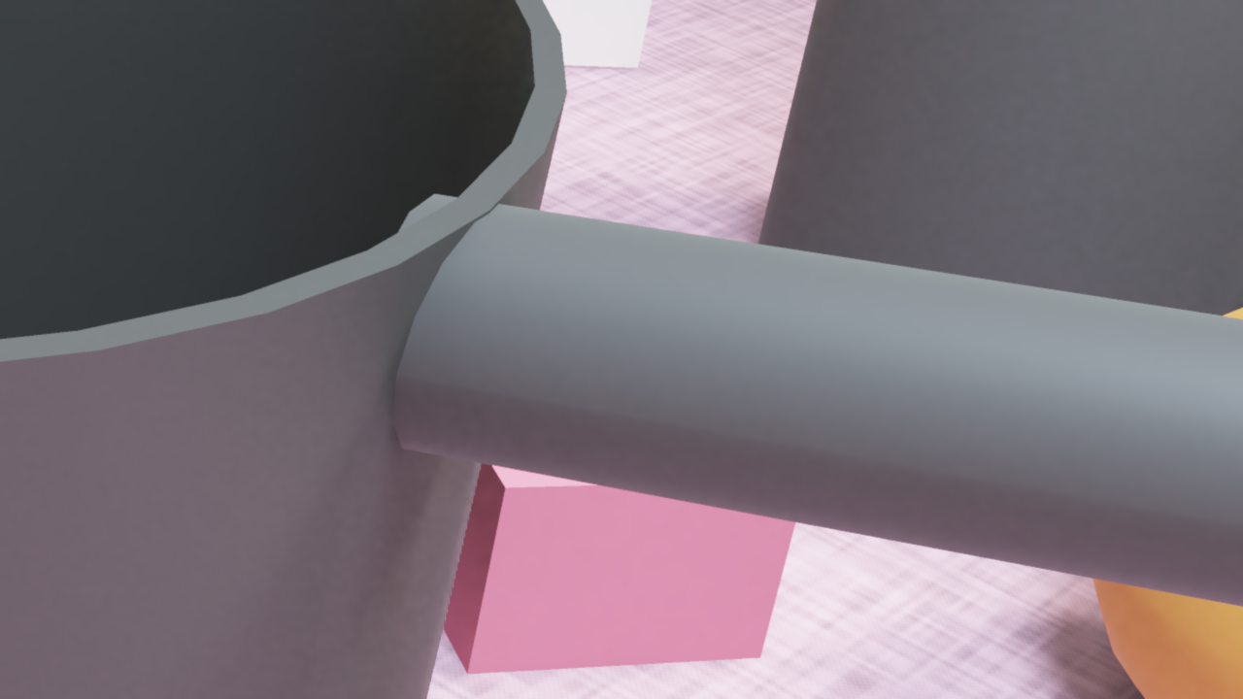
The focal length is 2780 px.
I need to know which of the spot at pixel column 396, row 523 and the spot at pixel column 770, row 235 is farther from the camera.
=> the spot at pixel column 770, row 235
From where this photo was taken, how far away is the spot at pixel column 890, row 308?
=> 8.4 in
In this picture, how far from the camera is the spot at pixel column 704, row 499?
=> 8.7 in
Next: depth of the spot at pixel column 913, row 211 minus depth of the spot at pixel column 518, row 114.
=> 5.9 in
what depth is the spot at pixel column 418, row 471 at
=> 9.3 in
